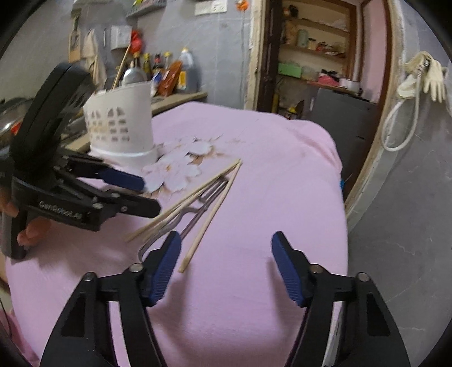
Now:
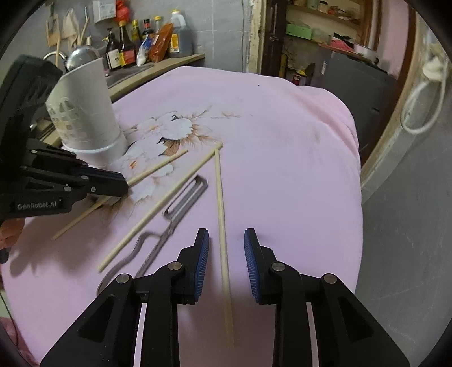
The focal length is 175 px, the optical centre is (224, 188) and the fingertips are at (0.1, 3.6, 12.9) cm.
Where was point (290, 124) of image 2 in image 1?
[283, 147]
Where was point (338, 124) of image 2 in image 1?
[320, 145]
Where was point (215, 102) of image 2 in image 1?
[225, 131]
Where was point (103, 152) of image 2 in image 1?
[140, 156]
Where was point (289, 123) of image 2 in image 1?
[283, 146]
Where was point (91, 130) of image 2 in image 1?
[134, 137]
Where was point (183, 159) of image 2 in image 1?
[208, 167]
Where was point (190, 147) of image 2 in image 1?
[212, 160]
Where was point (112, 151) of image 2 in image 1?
[147, 157]
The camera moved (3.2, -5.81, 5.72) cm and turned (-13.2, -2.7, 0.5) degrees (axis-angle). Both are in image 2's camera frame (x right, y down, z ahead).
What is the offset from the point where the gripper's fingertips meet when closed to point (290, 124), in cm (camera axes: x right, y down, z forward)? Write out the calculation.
In image 1: (283, 147)
Lens distortion: too large to triangulate
Depth by eye ≈ 22.7 cm
Right of the camera ≈ 9.6 cm
Down from the camera ≈ -9.2 cm
From the fingertips = (right, down, depth) − fingertips = (9.6, -9.2, 22.7) − (0.1, 3.6, 12.9) = (9.5, -12.8, 9.8) cm
If I closed now, would that point be between the fingertips? no
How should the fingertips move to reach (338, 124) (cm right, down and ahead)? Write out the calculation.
In image 1: (320, 145)
Lens distortion: too large to triangulate
Depth by eye ≈ 22.1 cm
Right of the camera ≈ 18.1 cm
Down from the camera ≈ -10.2 cm
From the fingertips = (right, down, depth) − fingertips = (18.1, -10.2, 22.1) − (0.1, 3.6, 12.9) = (18.0, -13.8, 9.2) cm
If I closed now, would that point be between the fingertips? no
